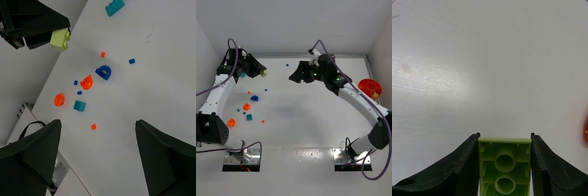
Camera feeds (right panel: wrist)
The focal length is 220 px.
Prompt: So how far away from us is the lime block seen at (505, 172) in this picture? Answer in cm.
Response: 13.9

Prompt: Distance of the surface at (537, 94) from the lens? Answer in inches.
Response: 21.1

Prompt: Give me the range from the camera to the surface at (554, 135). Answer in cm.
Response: 60.5

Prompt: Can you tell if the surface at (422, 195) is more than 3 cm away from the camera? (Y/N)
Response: Y

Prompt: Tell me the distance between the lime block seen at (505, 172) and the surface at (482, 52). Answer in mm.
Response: 317

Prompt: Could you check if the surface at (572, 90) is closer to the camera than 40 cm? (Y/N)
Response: N

